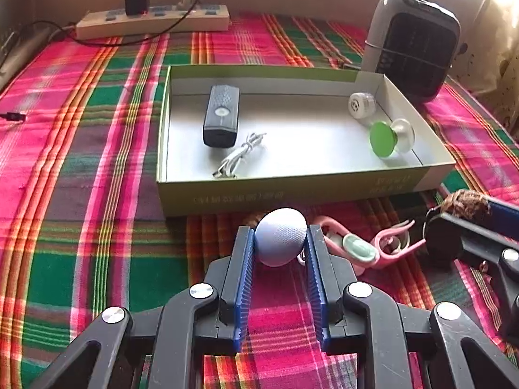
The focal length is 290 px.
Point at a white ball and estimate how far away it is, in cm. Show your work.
Location: (282, 230)
Opposite edges: (281, 208), (281, 265)
Span in pixels = 265 - 208 = 57 px
True span ~ 2.4 cm
Distance = focal length * true span / span in pixels = 290 * 2.4 / 57 = 12.2 cm
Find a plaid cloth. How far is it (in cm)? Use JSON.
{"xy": [48, 228], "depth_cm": 15.4}
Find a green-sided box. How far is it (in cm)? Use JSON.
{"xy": [314, 155], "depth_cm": 24.9}
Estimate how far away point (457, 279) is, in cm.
18.1
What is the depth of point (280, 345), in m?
0.138
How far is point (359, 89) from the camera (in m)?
0.325
